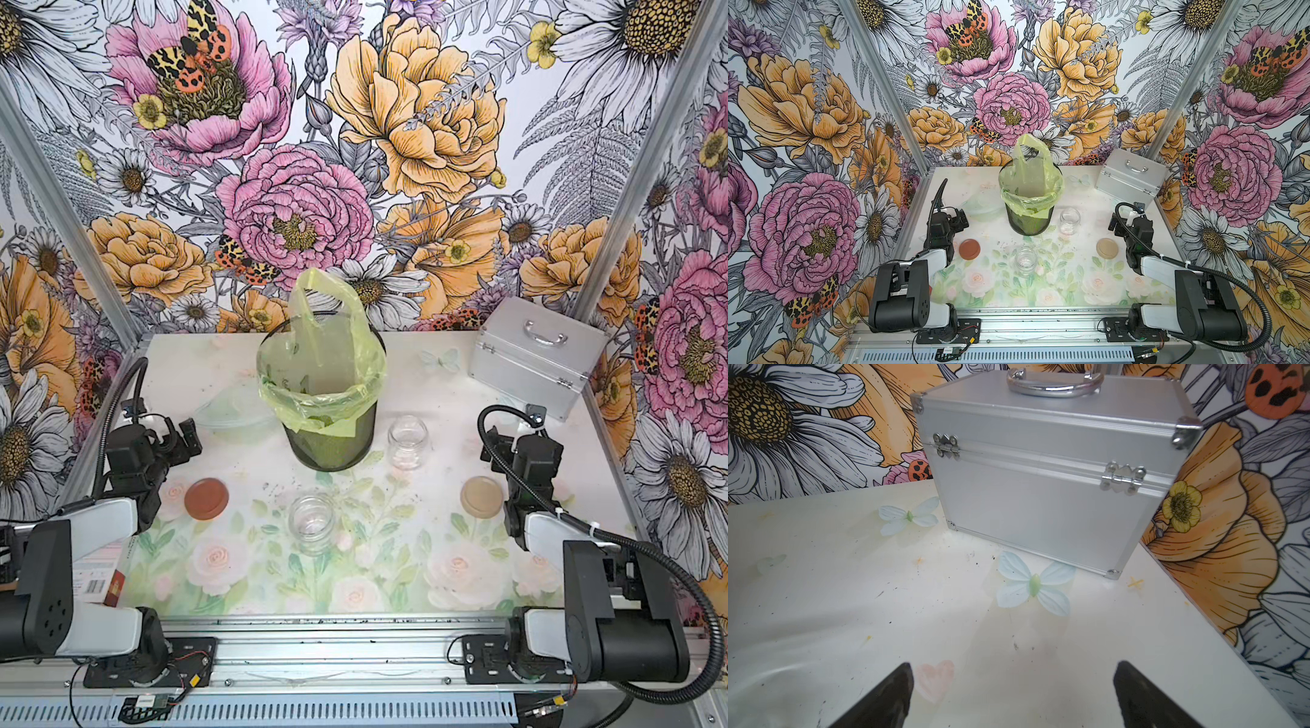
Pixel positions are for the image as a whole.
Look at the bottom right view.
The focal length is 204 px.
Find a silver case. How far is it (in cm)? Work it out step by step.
Pixel: (1042, 490)
Endpoints: (912, 407), (1170, 488)
Span in the image = √((1170 - 912)² + (488 - 407)²) = 270 px
Physical span ≈ 25.8 cm
Depth = focal length · physical span / span in the image = 204 · 25.8 / 270 = 19.5 cm
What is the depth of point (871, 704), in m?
0.068
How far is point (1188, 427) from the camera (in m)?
0.143
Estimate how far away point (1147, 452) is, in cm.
16.0
